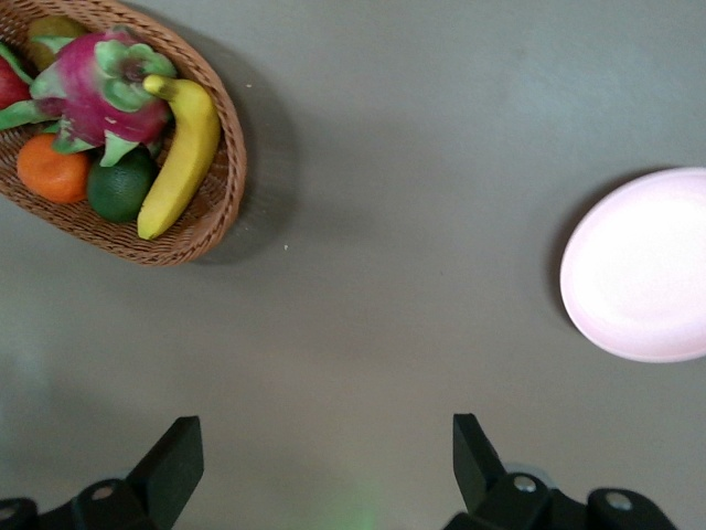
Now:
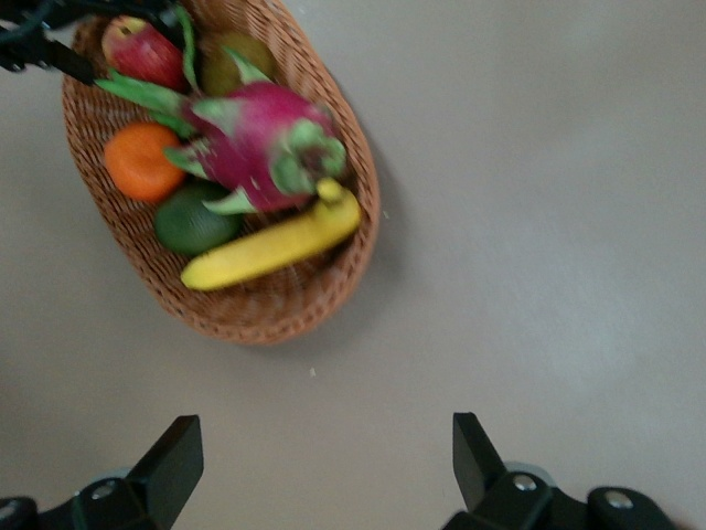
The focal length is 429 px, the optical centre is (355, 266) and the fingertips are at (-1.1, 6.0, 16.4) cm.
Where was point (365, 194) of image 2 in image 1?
[200, 75]
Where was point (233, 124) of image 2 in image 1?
[60, 85]
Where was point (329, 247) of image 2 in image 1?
[217, 140]
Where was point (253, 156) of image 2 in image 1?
[90, 99]
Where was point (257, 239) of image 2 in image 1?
[165, 169]
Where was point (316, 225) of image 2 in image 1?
[186, 126]
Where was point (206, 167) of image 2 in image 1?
[83, 137]
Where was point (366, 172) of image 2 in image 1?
[189, 57]
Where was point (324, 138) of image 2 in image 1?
[126, 48]
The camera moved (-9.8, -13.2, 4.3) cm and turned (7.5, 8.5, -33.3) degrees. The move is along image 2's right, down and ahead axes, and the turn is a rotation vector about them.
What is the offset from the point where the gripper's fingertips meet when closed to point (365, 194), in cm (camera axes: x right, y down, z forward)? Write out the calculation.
Match in image 1: (200, 75)
Lens distortion: small
Without the rotation = (200, 75) rotated by (-7.5, -8.5, 33.3) degrees = (256, 60)
Shift in y = 60 - 194 = -134 px
Pixels from centre = 60 - 266 = -206 px
Depth = (focal length × move down - pixels from centre × move ahead) / shift = (429 × (-13.2) - (-206) × 4.3) / (-134) = (-5662.8 - (-885.8)) / (-134) = -4777 / (-134) = 35.6 cm
Right of the camera = (x - centre x) × depth / focal length = (365 - 355) × 35.6 / 429 = 0.8 cm
Down from the camera = (y - centre y) × depth / focal length = (194 - 266) × 35.6 / 429 = -6.0 cm
From the fingertips = (right, down, depth) - fingertips = (0.8, -6.0, 35.6) - (-1.1, 6.0, 16.4) = (1.9, -12.0, 19.2) cm
If I closed now, would that point be between the fingertips? no
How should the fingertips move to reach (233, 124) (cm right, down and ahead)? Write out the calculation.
Match in image 1: (60, 85)
Lens distortion: small
Without the rotation = (60, 85) rotated by (-7.5, -8.5, 33.3) degrees = (128, -18)
Shift in y = -18 - 124 = -142 px
Pixels from centre = -18 - 266 = -284 px
Depth = (focal length × move down - pixels from centre × move ahead) / shift = (429 × (-13.2) - (-284) × 4.3) / (-142) = (-5662.8 - (-1221.2)) / (-142) = -4441.6 / (-142) = 31.3 cm
Right of the camera ≈ -9.0 cm
Down from the camera ≈ -10.5 cm
From the fingertips = (right, down, depth) - fingertips = (-9.0, -10.5, 31.3) - (-1.1, 6.0, 16.4) = (-7.9, -16.5, 14.9) cm
If I closed now, would that point be between the fingertips? no
